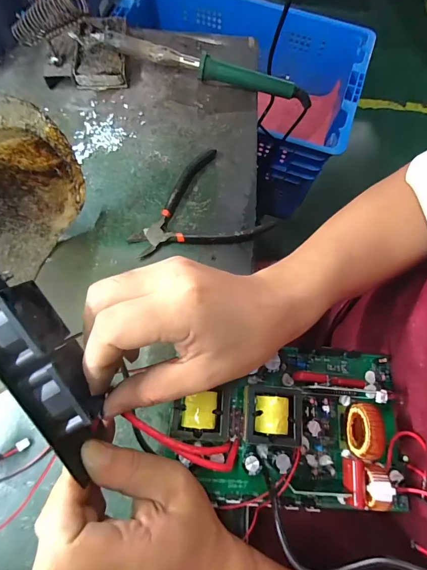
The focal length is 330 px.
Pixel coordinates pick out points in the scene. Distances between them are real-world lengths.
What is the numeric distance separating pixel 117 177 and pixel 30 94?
0.583ft

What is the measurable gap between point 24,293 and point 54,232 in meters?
0.173

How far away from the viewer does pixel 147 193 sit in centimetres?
37.3

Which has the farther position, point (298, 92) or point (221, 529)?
point (298, 92)

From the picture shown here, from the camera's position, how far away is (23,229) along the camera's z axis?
1.082 feet

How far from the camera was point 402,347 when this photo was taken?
30.5 centimetres

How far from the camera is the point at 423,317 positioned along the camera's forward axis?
27.6 centimetres

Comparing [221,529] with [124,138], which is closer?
[221,529]

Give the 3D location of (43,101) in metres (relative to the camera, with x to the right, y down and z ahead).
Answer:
(-0.218, -0.236, 0.412)

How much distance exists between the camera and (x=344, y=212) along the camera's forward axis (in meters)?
0.312

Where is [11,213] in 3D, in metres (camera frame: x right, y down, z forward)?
(-0.198, -0.071, 0.321)

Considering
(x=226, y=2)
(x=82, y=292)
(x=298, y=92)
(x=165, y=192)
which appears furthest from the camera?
(x=226, y=2)

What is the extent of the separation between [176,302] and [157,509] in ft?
0.405

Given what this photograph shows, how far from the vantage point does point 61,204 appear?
1.075 feet

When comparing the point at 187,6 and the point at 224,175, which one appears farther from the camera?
the point at 187,6

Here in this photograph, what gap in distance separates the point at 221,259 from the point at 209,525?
22.6cm

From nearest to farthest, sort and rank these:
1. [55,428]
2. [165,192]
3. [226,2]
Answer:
[55,428] < [165,192] < [226,2]

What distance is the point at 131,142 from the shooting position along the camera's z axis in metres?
0.397

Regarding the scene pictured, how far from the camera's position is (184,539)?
0.192 metres

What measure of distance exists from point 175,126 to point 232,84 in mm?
104

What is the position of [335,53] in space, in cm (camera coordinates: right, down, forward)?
(32.0, -61.3, 83.2)

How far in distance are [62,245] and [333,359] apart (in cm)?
30.1

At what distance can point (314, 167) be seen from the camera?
0.690 metres
